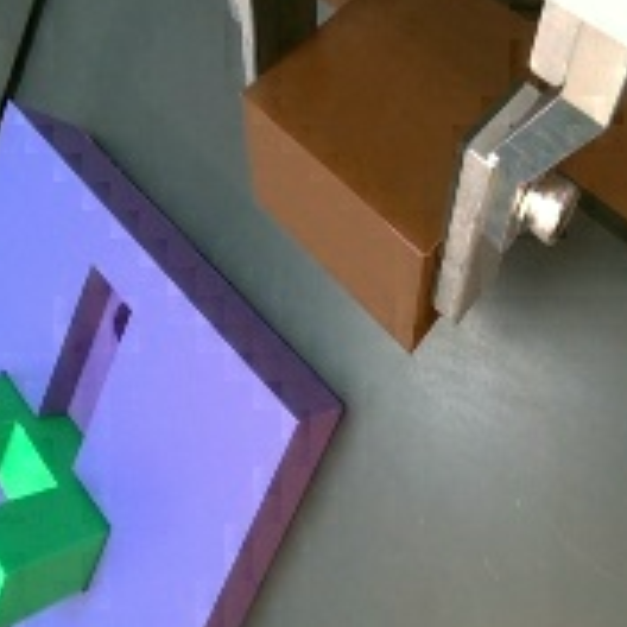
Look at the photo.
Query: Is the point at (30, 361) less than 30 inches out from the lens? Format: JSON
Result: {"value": true}
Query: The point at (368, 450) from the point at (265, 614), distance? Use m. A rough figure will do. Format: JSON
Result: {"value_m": 0.09}
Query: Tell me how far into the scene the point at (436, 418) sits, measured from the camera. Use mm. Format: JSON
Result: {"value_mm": 265}
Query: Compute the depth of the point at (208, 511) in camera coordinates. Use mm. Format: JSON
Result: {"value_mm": 257}
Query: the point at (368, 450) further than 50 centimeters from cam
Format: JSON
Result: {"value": false}
